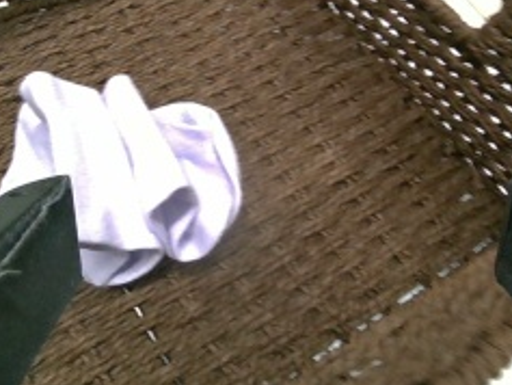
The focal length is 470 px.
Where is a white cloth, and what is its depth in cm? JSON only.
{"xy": [147, 161], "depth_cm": 19.7}
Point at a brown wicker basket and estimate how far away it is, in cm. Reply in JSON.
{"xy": [344, 321], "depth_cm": 21.8}
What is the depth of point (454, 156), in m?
0.26
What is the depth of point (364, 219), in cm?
24.1
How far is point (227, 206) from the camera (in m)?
0.21
